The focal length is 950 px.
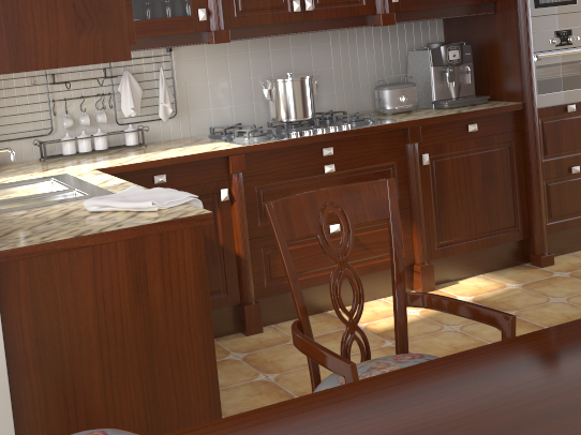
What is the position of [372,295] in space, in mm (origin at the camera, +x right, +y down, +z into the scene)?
(375, 352, 4470)

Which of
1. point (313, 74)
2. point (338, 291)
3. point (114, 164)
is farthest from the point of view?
point (313, 74)

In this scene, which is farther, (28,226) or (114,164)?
(114,164)

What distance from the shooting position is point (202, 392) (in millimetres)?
2713

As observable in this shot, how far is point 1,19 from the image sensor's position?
2325 mm

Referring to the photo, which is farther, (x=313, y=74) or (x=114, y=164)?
(x=313, y=74)

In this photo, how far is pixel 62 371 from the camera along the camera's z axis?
2.52 metres

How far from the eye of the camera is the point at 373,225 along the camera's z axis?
4398 mm

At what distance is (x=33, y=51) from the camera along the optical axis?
93.5 inches

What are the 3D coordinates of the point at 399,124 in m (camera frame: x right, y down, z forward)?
(0.49, -0.42, 4.33)

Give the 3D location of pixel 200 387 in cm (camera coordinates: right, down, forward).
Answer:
(-25, 47, 271)

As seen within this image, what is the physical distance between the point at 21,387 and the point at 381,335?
186 cm

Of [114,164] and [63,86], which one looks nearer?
[114,164]

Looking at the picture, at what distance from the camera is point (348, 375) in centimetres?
179

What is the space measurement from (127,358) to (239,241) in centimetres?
152

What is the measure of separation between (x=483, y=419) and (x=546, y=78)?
145 inches

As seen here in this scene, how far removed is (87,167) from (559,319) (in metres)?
2.02

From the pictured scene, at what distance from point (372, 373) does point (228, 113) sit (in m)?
2.81

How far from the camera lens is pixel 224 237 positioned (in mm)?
4059

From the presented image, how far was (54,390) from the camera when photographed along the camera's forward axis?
8.24 feet

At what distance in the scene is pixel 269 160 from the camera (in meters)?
4.10

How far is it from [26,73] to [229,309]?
54.3 inches

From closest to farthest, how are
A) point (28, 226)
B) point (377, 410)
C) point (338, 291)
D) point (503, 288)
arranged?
point (377, 410) < point (338, 291) < point (28, 226) < point (503, 288)
